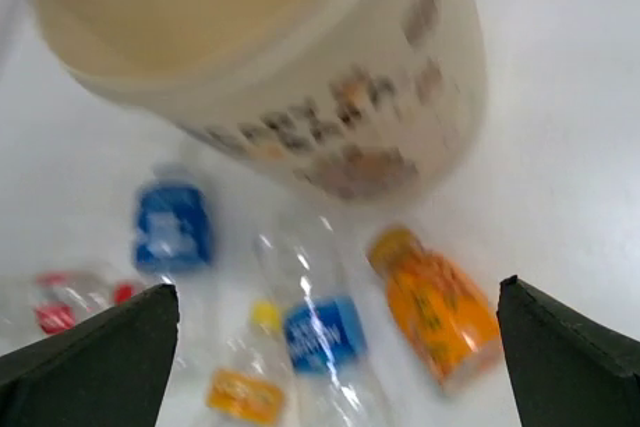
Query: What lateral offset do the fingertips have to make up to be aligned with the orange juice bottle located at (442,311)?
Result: The side offset from the fingertips to the orange juice bottle located at (442,311) works out to 6.0 cm to the right.
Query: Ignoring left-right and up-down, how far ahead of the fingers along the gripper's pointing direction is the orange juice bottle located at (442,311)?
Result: Ignoring sideways offset, the orange juice bottle located at (442,311) is ahead of the fingertips along the approach axis by 10.0 cm.
